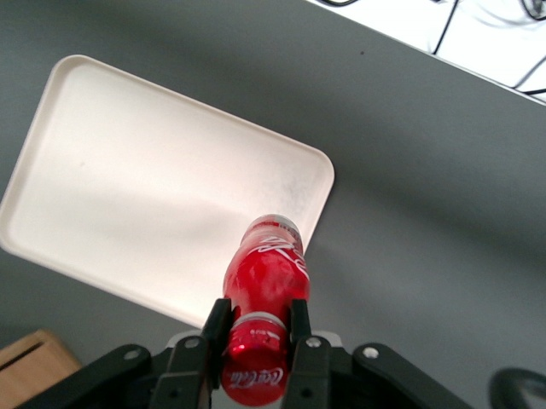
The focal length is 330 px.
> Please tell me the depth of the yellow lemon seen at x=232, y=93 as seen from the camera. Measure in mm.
not found
> Can you see the cream-white tray?
yep
> If I'm looking through this camera, how far away is the surface at x=445, y=241? Measure in mm.
about 433 mm
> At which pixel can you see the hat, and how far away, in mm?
not in the image
> Depth-wise, the surface at x=113, y=112 or the surface at x=197, y=389: which comes first?
the surface at x=197, y=389
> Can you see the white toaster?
nope
